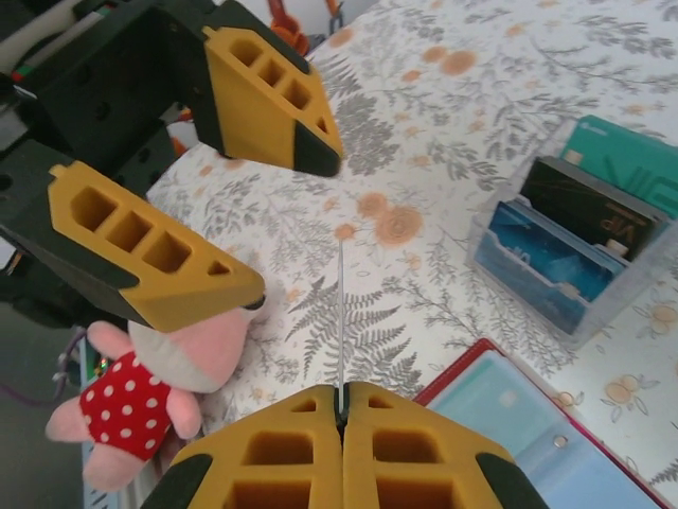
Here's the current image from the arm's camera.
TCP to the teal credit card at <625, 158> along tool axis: 7.7 in.
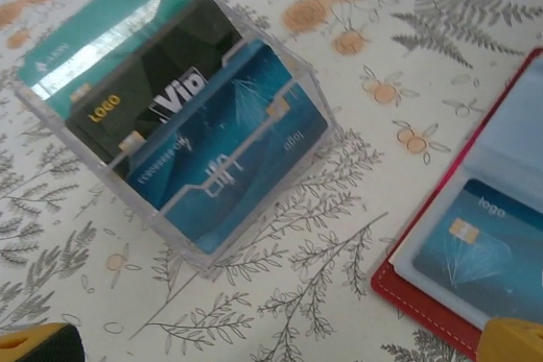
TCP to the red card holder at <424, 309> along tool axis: 2.6 in.
